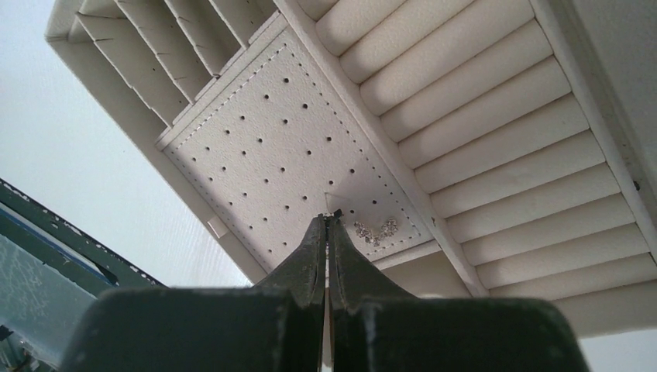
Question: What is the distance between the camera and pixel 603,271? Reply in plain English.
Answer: From the lens, pixel 603,271 is about 12.7 cm away.

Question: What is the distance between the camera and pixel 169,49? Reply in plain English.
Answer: From the lens, pixel 169,49 is about 14.7 cm away.

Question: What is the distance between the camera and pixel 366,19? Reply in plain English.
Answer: From the lens, pixel 366,19 is about 11.4 cm away.

